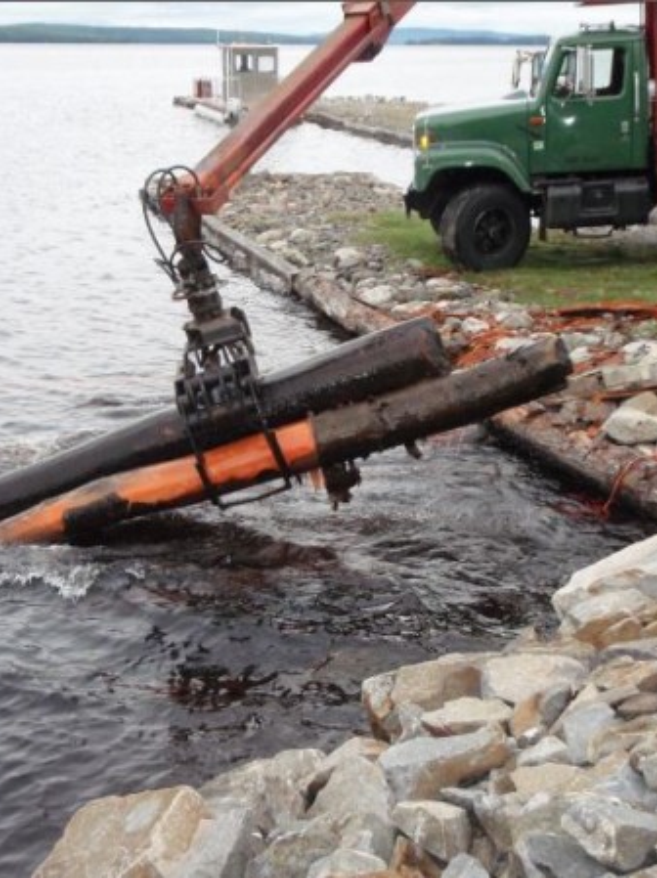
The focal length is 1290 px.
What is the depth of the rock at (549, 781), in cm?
570.7
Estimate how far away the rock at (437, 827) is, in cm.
552.3
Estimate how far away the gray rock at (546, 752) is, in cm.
601.6
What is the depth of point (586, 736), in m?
6.113
